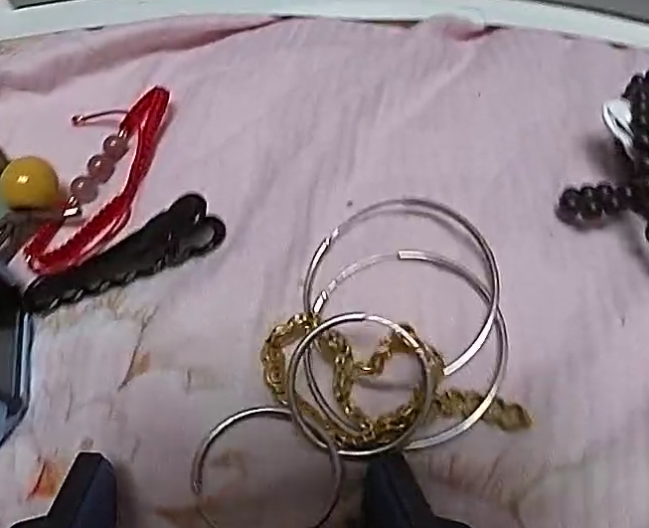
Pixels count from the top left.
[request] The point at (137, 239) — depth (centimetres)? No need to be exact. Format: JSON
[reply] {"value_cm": 15}
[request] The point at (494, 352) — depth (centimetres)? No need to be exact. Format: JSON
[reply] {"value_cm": 13}
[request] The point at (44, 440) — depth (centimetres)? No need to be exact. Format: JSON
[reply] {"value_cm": 12}
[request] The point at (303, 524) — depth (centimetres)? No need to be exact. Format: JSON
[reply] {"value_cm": 11}
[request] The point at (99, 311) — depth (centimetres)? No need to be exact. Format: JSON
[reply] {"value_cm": 14}
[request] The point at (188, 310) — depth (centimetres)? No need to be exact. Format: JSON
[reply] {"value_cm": 14}
